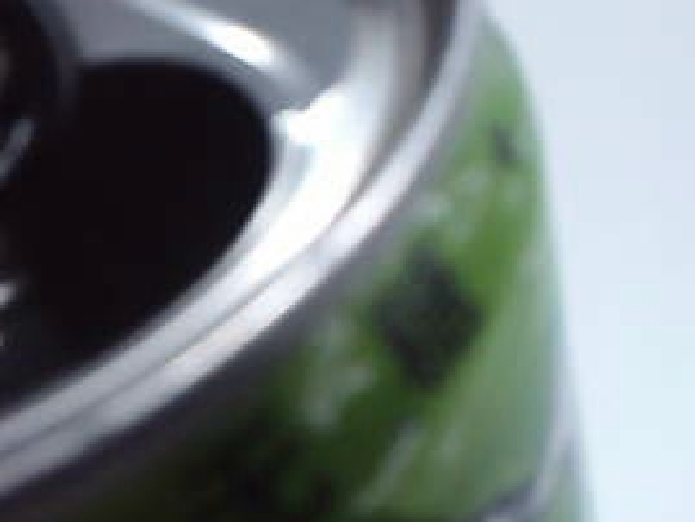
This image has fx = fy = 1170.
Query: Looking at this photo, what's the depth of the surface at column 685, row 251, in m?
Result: 0.223
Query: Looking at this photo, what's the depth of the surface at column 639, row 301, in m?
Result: 0.218
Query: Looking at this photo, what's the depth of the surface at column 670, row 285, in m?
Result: 0.218
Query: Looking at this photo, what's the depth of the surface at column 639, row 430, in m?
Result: 0.199
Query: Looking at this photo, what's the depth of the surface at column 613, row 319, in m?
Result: 0.216
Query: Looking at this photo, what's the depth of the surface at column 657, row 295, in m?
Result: 0.218
